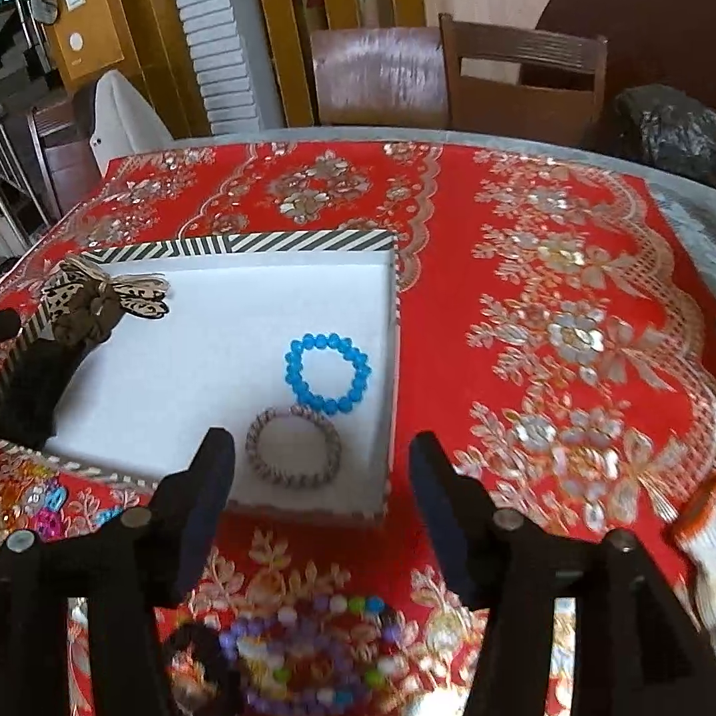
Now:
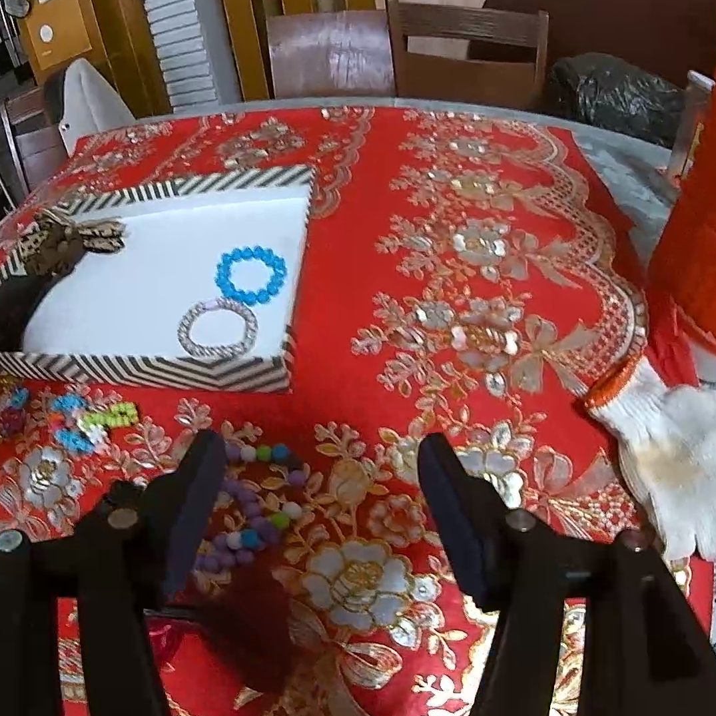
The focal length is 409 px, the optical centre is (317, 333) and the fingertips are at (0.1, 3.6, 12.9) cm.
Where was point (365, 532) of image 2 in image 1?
[459, 680]
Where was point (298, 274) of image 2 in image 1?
[384, 377]
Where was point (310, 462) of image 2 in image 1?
[404, 611]
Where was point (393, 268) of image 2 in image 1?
[489, 369]
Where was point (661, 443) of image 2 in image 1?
out of view
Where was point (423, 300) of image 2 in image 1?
[524, 412]
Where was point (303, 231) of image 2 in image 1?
[385, 315]
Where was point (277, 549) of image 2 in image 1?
[369, 702]
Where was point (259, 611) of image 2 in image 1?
out of view
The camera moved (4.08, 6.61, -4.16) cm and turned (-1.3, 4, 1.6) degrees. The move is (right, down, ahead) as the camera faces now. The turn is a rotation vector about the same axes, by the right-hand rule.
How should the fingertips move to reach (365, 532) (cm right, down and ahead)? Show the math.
In image 1: (459, 680)
Lens distortion: too large to triangulate
Estimated depth ≈ 18.7 cm
Right of the camera ≈ 2.4 cm
Down from the camera ≈ 10.0 cm
From the fingertips = (right, down, depth) - fingertips = (2.4, 10.0, 18.7) - (0.1, 3.6, 12.9) = (2.3, 6.4, 5.8) cm
Is that point where the fingertips would close? no
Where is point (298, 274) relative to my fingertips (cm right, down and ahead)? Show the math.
In image 1: (384, 377)
Lens distortion: small
With the camera's turn undone = (384, 377) rotated by (1.3, -4, -1.6) degrees = (356, 366)
Shift in y = 366 - 274 = 92 px
Pixels from centre = 366 - 333 = 33 px
Depth = (focal length · move down - pixels from centre · move ahead) / shift = (409 · 6.61 - 33 · (-4.16)) / 92 = (2703.49 - (-137.28)) / 92 = 2840.77 / 92 = 30.9 cm
Right of the camera ≈ -1.5 cm
Down from the camera ≈ -4.6 cm
From the fingertips = (right, down, depth) - fingertips = (-1.5, -4.6, 30.9) - (0.1, 3.6, 12.9) = (-1.6, -8.2, 18.0) cm
Is that point where the fingertips would close? no
